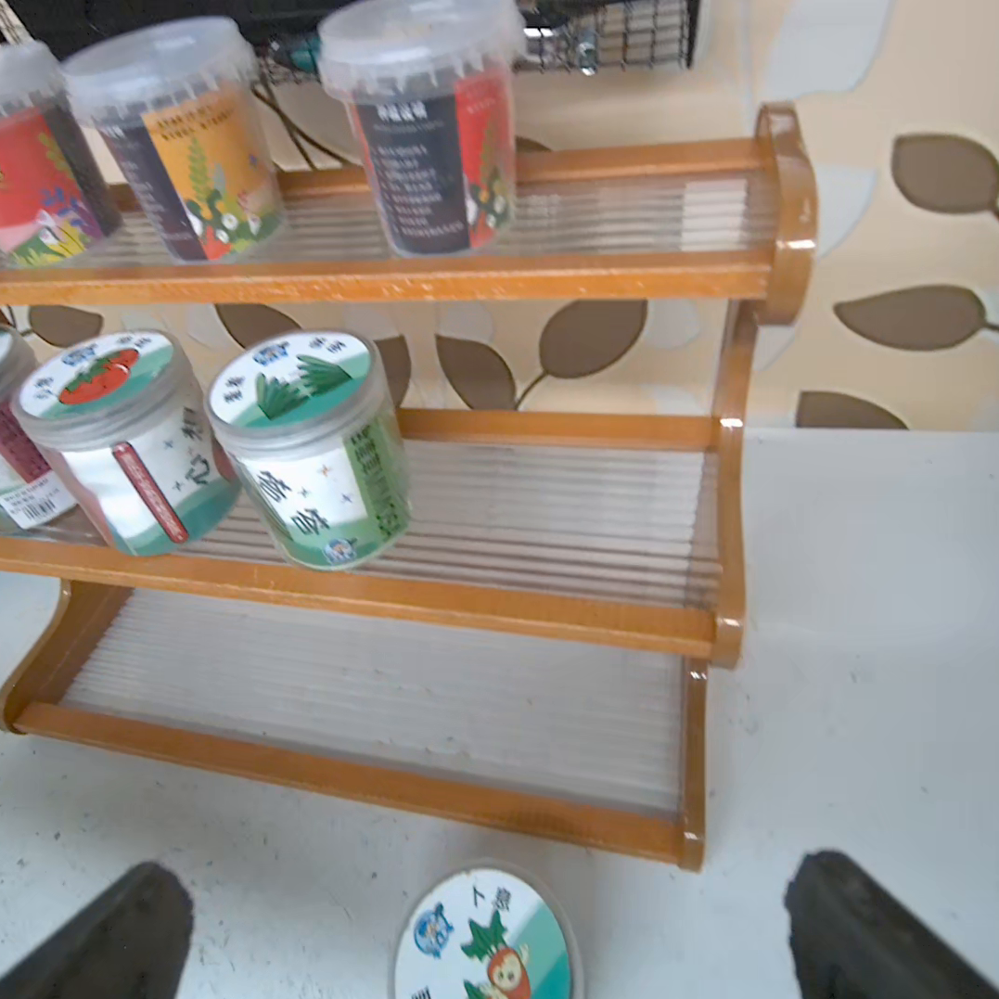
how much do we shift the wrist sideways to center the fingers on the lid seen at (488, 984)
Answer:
Estimate: 4mm to the right.
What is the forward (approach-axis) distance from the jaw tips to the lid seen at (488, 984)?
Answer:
Close to 95mm.
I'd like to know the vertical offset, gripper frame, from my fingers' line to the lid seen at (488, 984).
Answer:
Offset is 184mm down.
